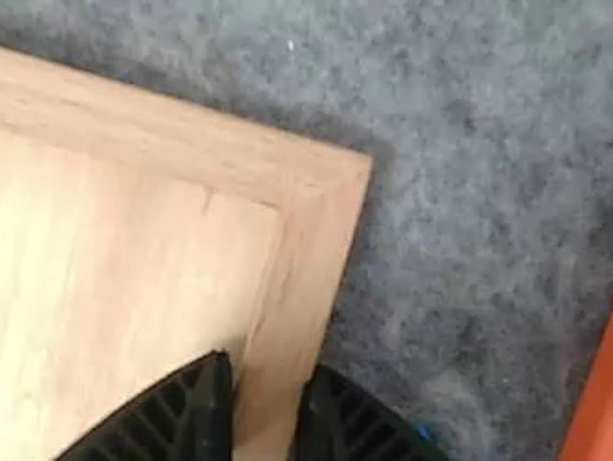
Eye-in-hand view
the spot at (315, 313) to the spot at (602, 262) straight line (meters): 0.044
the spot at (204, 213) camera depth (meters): 0.118
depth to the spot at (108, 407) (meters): 0.121
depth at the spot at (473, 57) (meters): 0.118
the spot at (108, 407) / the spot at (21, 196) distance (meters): 0.033
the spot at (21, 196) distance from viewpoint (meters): 0.117
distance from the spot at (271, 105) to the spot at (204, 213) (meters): 0.018
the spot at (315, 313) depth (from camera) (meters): 0.113
